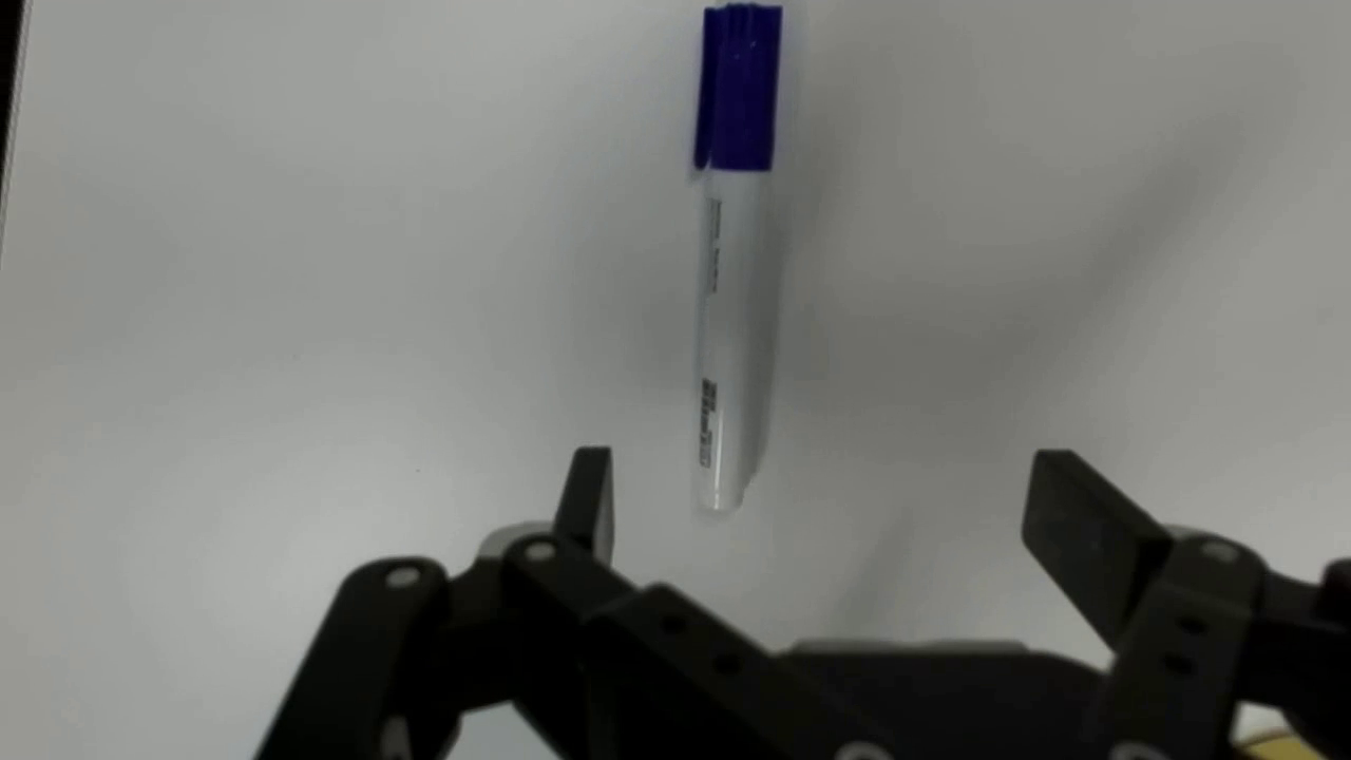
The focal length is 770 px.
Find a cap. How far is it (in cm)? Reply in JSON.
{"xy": [724, 133], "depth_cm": 18.8}
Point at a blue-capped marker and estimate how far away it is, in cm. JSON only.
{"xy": [734, 186], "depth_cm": 19.1}
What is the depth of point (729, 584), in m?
0.244
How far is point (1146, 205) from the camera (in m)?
0.204
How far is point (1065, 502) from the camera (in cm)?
14.5
